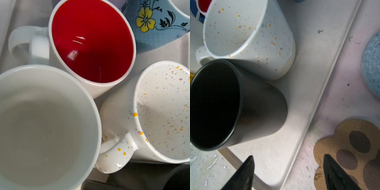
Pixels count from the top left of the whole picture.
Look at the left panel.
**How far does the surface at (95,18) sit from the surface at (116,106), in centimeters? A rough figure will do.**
9 cm

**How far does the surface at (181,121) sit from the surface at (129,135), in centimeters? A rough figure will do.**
8 cm

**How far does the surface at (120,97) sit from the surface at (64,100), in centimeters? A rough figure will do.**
6 cm

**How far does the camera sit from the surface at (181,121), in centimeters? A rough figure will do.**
21 cm

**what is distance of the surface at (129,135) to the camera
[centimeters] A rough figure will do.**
16 cm

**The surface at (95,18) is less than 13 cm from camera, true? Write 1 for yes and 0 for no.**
0

